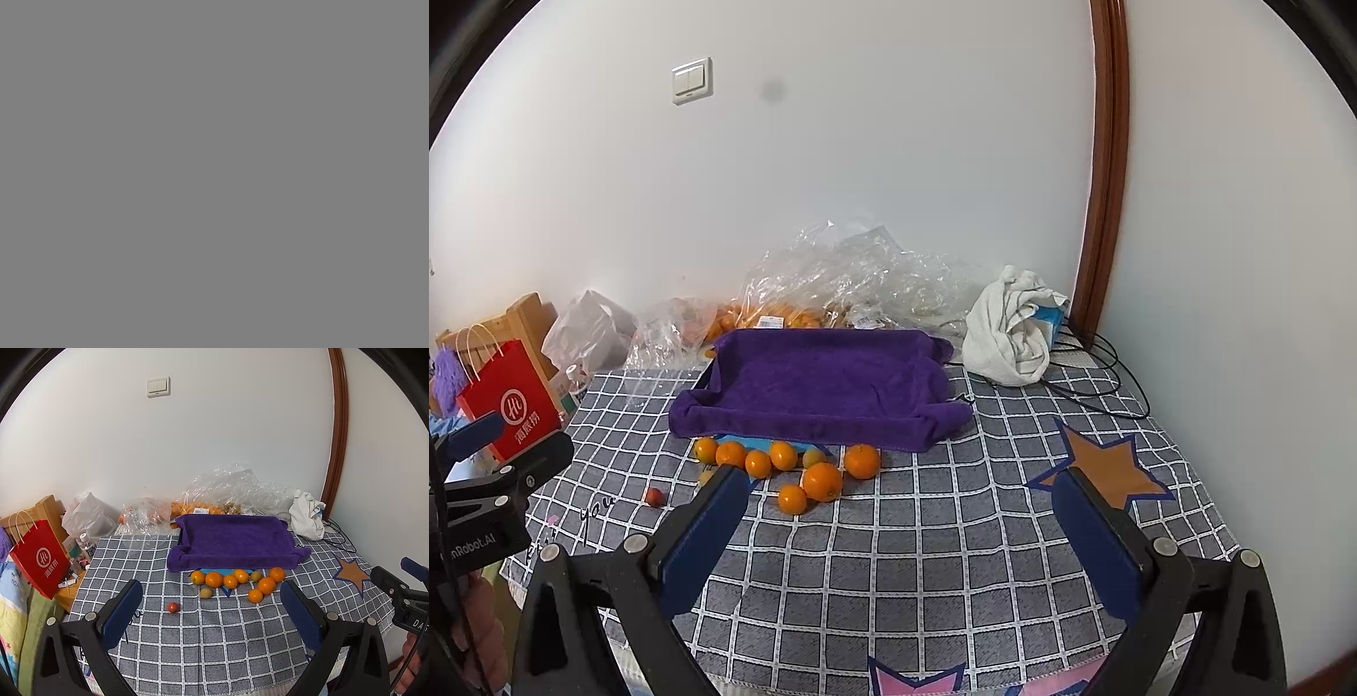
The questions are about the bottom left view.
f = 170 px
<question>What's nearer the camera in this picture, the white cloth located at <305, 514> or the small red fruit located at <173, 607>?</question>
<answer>the small red fruit</answer>
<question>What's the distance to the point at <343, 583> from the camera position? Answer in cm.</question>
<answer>35.0 cm</answer>
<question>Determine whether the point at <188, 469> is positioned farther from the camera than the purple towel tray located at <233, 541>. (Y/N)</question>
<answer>Y</answer>
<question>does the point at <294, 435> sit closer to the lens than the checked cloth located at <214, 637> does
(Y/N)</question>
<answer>N</answer>
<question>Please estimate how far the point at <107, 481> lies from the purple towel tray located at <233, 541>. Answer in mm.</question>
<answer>592 mm</answer>
